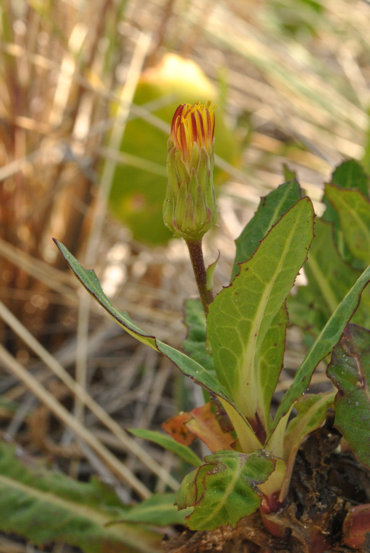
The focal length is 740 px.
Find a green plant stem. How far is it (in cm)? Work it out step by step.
Location: (199, 272)
Endpoints: (192, 240), (207, 314)
Apparent size = sqrt((207 - 192)**2 + (314 - 240)**2) = 76 px
Physical size ~ 1.2 cm
Depth = focal length * physical size / apparent size = 740 * 1.2 / 76 = 11.7 cm
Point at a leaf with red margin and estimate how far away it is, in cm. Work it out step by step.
Location: (224, 488)
Endpoints: (187, 517), (273, 456)
Apparent size = sqrt((273 - 187)**2 + (517 - 456)**2) = 105 px
Physical size ~ 1.6 cm
Depth = focal length * physical size / apparent size = 740 * 1.6 / 105 = 11.3 cm
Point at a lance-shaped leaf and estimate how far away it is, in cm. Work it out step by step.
Location: (257, 310)
Endpoints: (229, 415), (302, 199)
Apparent size = sqrt((302 - 229)**2 + (415 - 199)**2) = 228 px
Physical size ~ 3.7 cm
Depth = focal length * physical size / apparent size = 740 * 3.7 / 228 = 12.0 cm
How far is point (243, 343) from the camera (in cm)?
12.3
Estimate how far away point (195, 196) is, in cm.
11.7
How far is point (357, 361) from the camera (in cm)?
12.8
